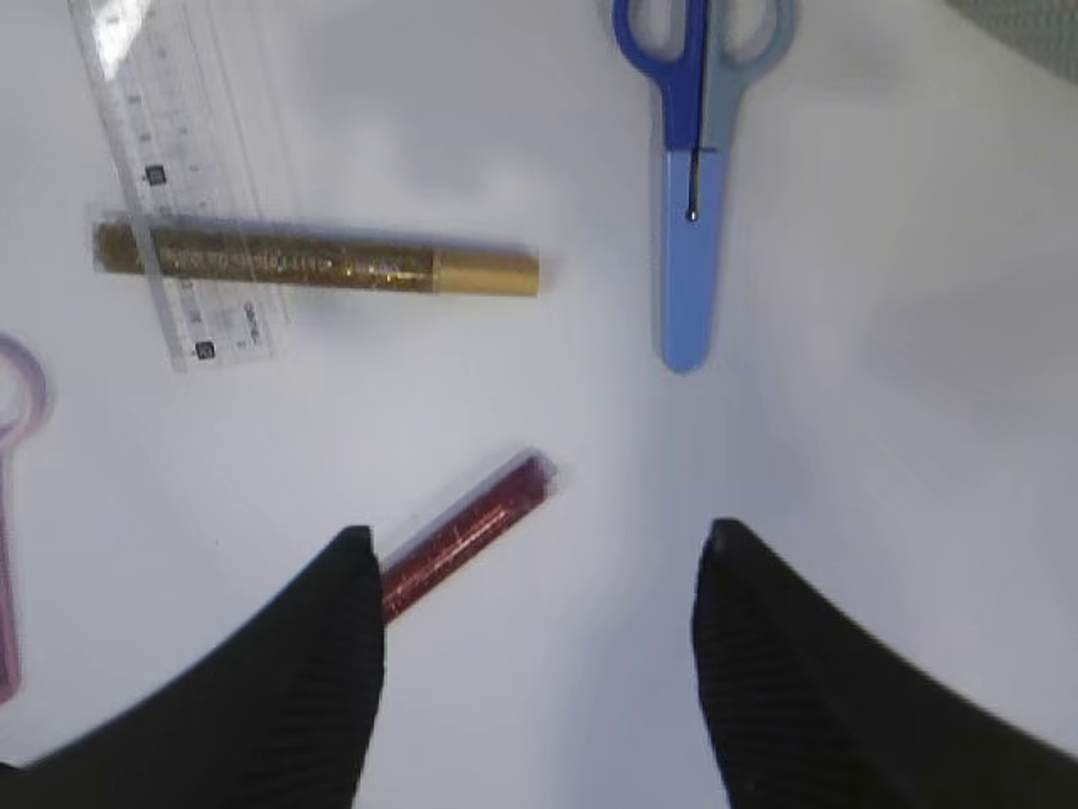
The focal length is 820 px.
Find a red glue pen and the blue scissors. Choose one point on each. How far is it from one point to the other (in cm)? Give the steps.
Red glue pen: pixel (464, 540), depth ≈ 27.1 cm
Blue scissors: pixel (688, 167), depth ≈ 25.3 cm
Difference in the image plane ≈ 13.7 cm
Depth difference = 27.1 − 25.3 = 1.8 cm
Total distance = √(difference in the image plane² + depth difference²) = √(13.7² + 1.8²) = 13.8 cm
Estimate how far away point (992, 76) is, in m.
0.26
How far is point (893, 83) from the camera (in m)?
0.26
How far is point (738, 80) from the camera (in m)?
0.25
